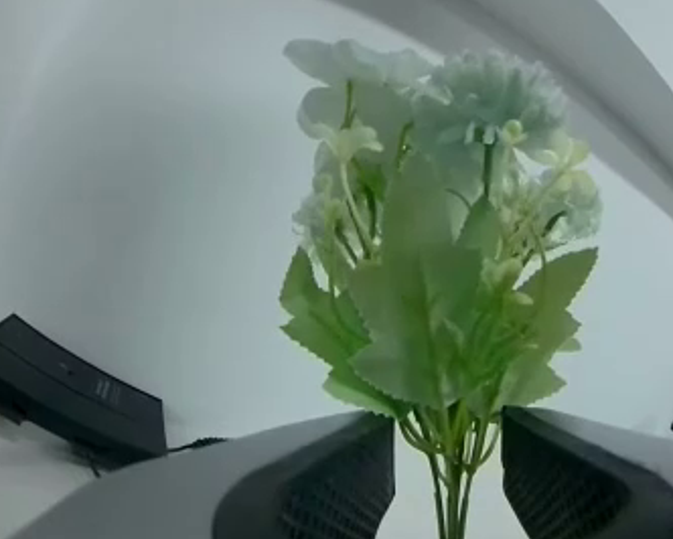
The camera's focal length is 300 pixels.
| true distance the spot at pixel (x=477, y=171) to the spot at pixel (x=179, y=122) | 36.5 cm |
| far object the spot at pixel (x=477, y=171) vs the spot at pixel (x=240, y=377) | the spot at pixel (x=240, y=377) |
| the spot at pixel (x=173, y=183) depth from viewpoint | 34.6 cm |
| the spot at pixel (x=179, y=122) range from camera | 34.3 cm |
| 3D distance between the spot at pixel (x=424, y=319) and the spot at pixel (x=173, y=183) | 34.7 cm |
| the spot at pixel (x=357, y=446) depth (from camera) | 8.4 cm |
